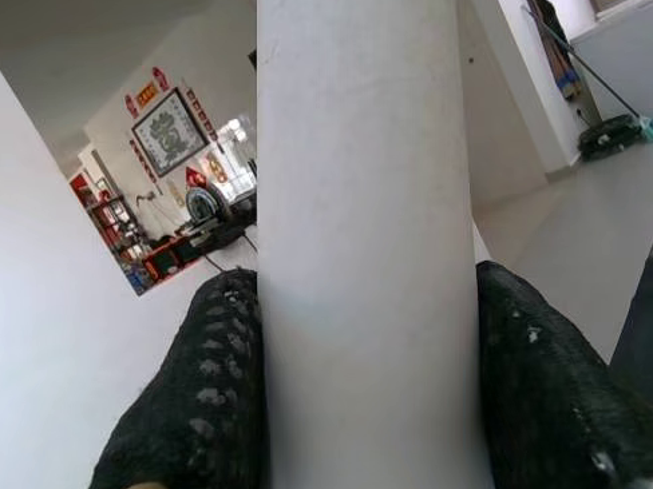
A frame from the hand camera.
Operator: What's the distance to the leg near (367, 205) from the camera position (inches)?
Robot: 2.9 in from the camera.
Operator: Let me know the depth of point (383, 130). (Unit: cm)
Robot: Point (383, 130) sits about 7.3 cm away.
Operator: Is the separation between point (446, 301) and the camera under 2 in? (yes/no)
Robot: no
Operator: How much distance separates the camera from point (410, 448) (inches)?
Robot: 2.9 in, roughly.
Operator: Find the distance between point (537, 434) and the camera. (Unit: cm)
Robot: Its depth is about 6.5 cm.
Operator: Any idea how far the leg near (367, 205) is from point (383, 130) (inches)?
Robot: 0.4 in
